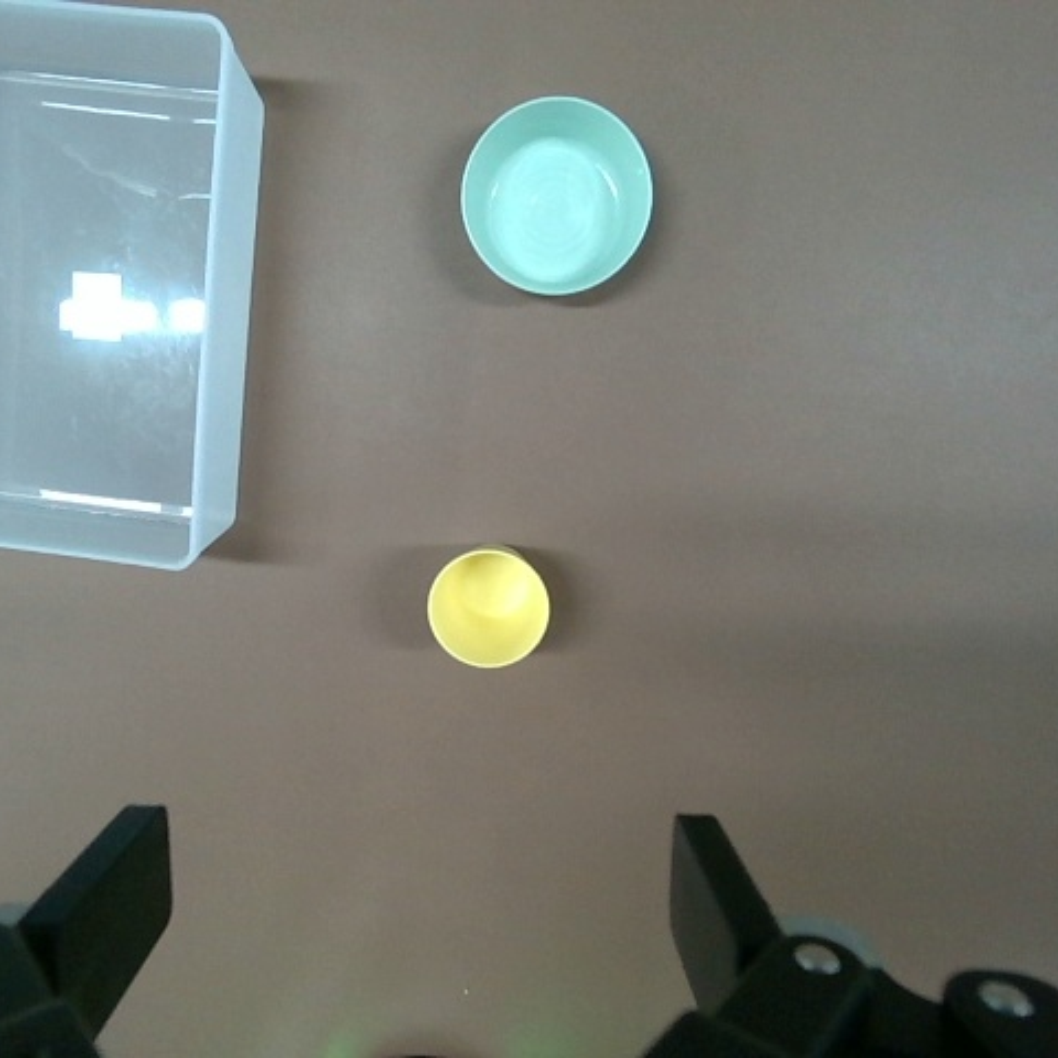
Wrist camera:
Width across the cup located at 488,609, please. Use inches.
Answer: approx. 3.4 inches
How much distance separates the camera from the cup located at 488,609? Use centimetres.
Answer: approx. 61.2 centimetres
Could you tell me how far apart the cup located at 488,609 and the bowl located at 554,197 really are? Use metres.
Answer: approx. 0.287 metres
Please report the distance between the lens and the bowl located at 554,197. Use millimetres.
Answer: approx. 575 millimetres
